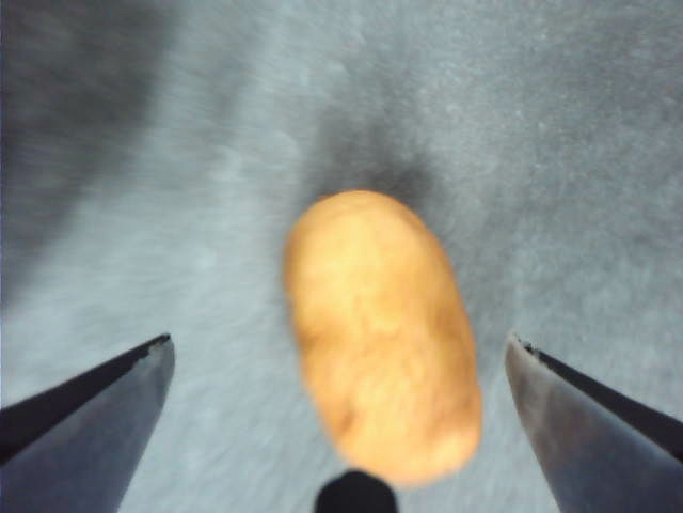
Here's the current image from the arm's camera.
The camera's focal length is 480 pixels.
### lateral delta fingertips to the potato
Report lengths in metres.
0.008 metres to the right, more or less.

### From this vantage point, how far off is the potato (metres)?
0.136 metres or so.

